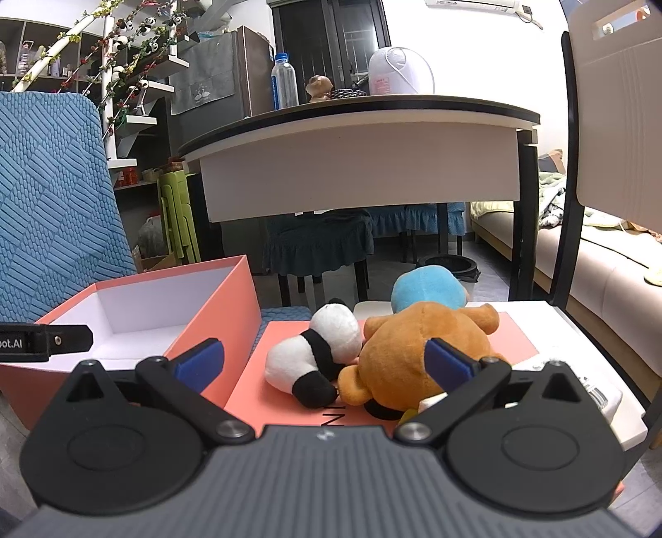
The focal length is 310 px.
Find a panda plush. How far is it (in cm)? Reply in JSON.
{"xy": [302, 366], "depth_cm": 25.8}
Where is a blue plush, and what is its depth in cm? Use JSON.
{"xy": [430, 282], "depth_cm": 31.4}
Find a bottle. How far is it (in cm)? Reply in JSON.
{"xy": [284, 77], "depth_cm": 64.9}
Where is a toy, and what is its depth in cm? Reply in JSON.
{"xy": [389, 380], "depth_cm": 21.5}
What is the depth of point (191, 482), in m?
0.040
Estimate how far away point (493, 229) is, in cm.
158.3
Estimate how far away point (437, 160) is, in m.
0.523
